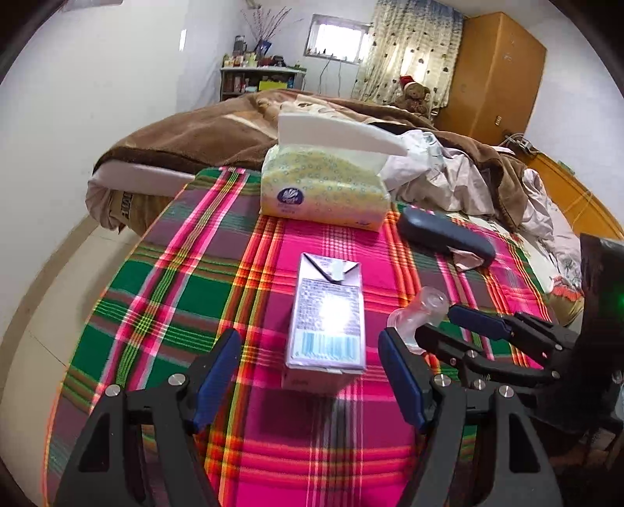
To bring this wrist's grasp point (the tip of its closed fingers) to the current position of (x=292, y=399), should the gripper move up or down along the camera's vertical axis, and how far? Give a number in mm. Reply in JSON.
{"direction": "down", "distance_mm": 43}

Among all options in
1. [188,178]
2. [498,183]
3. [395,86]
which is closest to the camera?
[188,178]

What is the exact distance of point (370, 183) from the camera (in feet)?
0.751

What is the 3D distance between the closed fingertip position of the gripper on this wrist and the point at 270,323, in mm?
42

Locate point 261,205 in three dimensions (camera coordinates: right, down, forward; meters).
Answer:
(-0.047, -0.065, 0.233)

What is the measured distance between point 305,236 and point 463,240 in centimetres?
19.0

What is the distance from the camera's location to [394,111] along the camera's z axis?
3.565 ft

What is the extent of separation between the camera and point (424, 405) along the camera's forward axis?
6.4 centimetres

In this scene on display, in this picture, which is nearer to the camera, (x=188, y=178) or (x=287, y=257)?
(x=287, y=257)

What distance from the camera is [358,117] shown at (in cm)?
95.8

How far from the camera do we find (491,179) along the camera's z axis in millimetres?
622

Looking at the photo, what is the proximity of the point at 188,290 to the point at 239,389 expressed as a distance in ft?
0.279

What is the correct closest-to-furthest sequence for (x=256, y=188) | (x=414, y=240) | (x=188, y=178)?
(x=414, y=240)
(x=256, y=188)
(x=188, y=178)

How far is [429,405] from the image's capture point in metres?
0.064

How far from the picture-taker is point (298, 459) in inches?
4.12

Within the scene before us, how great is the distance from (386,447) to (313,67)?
262.6 cm

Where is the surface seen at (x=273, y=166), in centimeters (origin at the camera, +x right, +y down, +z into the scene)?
(-3.4, -10.1, 21.9)

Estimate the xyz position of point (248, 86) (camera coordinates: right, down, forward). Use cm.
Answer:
(-54.5, -167.6, 167.2)

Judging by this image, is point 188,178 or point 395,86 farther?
point 395,86

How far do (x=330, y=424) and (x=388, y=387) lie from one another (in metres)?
0.048

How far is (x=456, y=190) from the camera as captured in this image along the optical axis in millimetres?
597

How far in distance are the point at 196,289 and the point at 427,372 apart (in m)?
0.162

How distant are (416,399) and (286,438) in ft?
0.277

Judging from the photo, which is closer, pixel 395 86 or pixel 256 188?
pixel 256 188

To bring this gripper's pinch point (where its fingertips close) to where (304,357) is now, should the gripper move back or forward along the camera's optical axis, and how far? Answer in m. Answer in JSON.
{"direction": "back", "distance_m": 0.028}

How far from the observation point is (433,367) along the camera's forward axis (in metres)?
0.158

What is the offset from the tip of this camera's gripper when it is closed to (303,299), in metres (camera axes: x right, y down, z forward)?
(-0.002, -0.020, -0.010)
